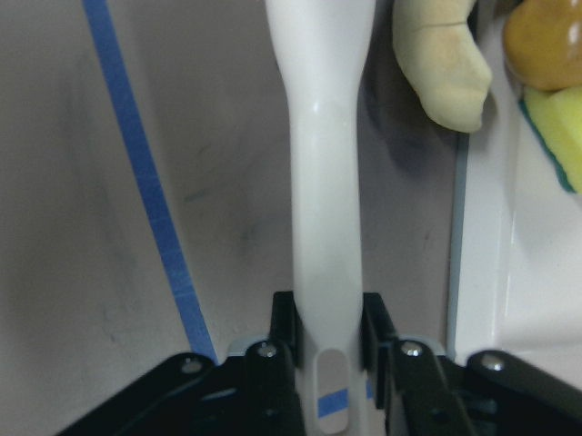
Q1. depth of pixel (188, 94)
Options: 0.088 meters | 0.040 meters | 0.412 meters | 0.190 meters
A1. 0.190 meters

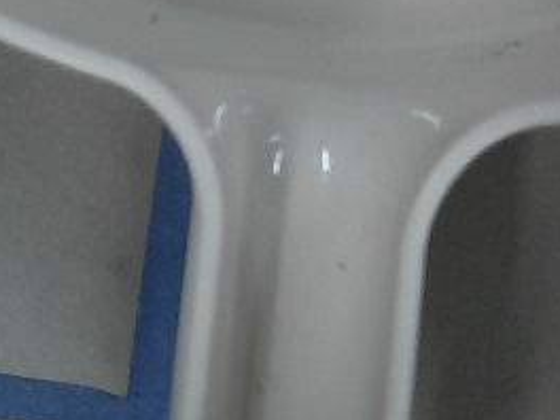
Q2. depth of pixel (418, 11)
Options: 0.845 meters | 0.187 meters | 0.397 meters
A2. 0.187 meters

